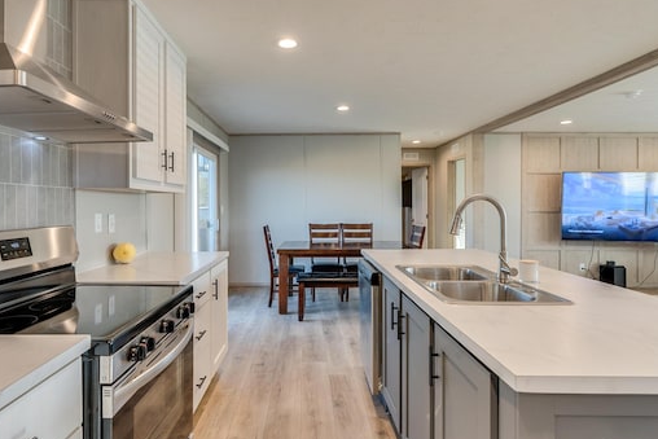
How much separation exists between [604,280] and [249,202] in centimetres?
509

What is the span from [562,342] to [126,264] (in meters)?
2.11

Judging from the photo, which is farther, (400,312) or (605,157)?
(605,157)

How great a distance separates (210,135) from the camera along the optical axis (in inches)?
178

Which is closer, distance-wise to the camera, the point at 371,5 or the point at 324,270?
the point at 371,5

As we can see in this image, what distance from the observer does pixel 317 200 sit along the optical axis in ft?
19.6

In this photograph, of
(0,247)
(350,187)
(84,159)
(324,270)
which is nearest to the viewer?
(0,247)

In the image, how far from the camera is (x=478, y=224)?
603 centimetres

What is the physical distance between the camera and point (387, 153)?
602 centimetres

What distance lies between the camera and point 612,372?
90 centimetres

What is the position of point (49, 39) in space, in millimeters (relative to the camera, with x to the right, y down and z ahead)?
(-1263, -814, 1678)

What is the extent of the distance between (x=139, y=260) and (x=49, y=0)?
4.70 feet

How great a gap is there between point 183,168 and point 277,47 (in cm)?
104

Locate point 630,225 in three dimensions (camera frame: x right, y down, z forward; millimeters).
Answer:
(4168, 78, 5843)

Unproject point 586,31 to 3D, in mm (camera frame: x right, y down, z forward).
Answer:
(1560, -1151, 2497)

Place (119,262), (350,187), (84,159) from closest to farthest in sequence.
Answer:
(84,159), (119,262), (350,187)

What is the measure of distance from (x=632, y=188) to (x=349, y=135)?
400cm

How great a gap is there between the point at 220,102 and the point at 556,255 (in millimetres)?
5179

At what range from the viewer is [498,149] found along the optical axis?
19.5ft

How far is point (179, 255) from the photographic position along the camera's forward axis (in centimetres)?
263

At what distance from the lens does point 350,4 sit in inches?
81.4

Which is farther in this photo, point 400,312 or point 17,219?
point 400,312

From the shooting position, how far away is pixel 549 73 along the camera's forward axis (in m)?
3.29
